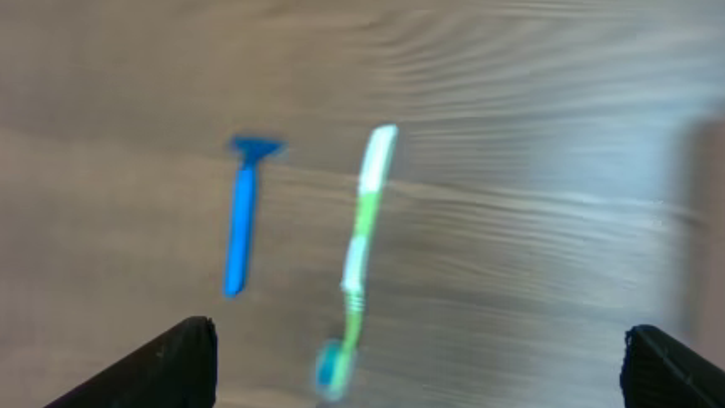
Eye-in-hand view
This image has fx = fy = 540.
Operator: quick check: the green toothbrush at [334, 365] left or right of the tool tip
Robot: left
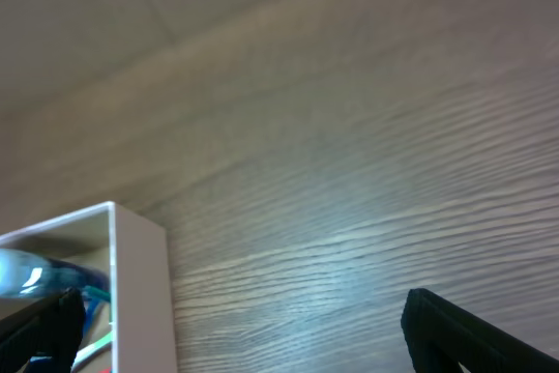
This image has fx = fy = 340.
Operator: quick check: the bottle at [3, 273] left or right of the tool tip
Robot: left
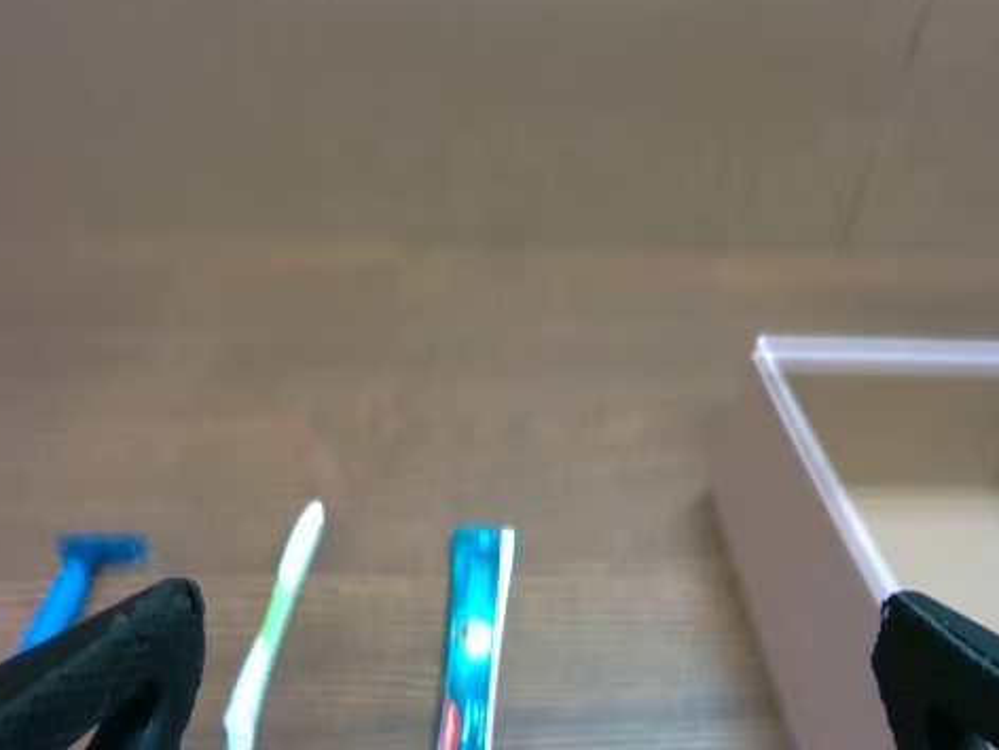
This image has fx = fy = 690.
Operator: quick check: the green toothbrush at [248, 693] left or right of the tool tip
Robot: left
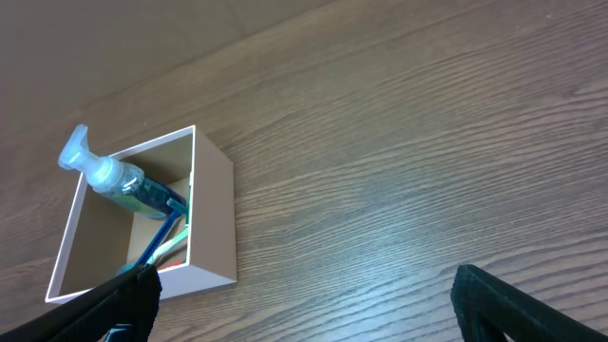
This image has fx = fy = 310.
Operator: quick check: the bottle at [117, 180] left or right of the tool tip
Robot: left
